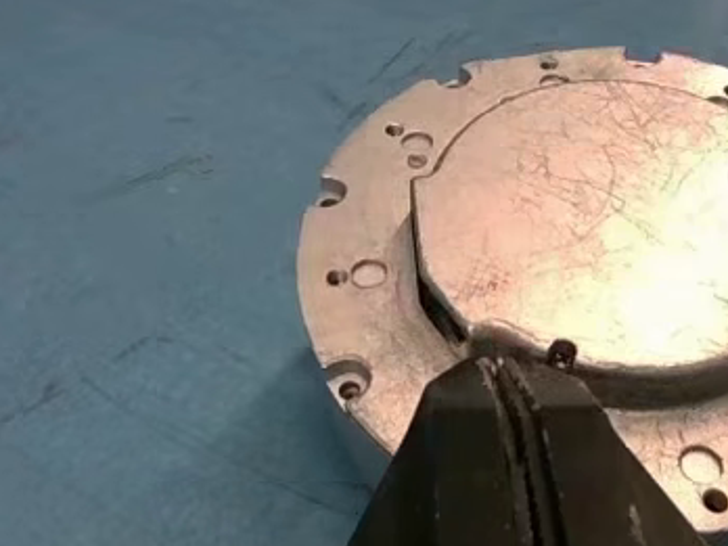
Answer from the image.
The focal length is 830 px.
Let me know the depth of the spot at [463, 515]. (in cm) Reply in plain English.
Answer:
The camera is separated from the spot at [463, 515] by 6.6 centimetres.
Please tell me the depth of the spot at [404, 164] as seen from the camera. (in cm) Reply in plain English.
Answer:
From the lens, the spot at [404, 164] is about 13.9 centimetres away.
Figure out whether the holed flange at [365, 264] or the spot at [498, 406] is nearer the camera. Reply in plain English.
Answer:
Of the spot at [498, 406] and the holed flange at [365, 264], nearest the camera position is the spot at [498, 406].
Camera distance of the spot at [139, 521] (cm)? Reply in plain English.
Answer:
The camera sees the spot at [139, 521] at a depth of 12.6 centimetres.
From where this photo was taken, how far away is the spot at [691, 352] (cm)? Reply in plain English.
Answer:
Measured from the camera, the spot at [691, 352] is 10.2 centimetres away.
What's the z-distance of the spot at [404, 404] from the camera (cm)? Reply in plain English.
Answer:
The camera sees the spot at [404, 404] at a depth of 10.8 centimetres.
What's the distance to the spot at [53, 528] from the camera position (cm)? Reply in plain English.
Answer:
As far as I can tell, the spot at [53, 528] is 12.4 centimetres from the camera.
